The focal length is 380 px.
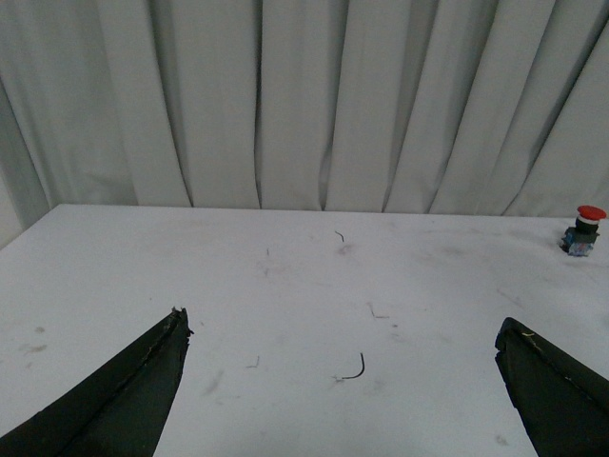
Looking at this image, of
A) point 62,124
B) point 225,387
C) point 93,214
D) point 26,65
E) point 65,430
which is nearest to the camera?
point 65,430

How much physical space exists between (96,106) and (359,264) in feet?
1.561

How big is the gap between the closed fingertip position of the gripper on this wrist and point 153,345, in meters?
0.046

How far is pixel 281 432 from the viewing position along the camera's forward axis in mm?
340

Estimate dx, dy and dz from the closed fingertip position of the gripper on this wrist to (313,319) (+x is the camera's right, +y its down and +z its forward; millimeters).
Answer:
(2, 84, 366)

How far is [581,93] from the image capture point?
22.26 inches

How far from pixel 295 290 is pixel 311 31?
0.354 m

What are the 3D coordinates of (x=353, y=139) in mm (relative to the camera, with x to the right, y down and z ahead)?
(78, -151, 606)

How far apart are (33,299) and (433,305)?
518mm

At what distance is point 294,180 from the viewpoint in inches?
25.95

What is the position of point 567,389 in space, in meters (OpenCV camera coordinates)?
(0.053, 0.032, 0.076)

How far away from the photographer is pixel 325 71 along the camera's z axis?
0.551 m

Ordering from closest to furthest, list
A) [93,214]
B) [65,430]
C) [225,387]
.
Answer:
[65,430] < [225,387] < [93,214]

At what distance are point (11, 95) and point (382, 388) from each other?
663 millimetres

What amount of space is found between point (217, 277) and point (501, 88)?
1.625ft

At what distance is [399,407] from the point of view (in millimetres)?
367

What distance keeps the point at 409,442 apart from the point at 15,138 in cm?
70.2

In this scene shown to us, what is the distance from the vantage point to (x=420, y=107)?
0.576 meters

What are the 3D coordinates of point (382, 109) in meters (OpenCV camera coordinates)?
(0.117, -0.190, 0.577)

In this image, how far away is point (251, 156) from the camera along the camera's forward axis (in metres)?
0.624

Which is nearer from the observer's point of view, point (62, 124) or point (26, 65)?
point (26, 65)

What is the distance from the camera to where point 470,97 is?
0.567 m

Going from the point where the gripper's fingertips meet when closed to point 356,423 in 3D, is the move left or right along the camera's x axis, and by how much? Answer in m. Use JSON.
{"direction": "right", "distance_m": 0.039}

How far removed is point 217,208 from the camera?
27.46 inches

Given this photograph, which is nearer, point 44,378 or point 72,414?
point 72,414

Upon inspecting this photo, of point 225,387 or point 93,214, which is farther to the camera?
point 93,214

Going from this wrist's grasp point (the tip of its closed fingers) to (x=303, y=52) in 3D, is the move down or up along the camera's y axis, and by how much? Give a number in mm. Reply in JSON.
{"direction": "up", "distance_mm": 277}
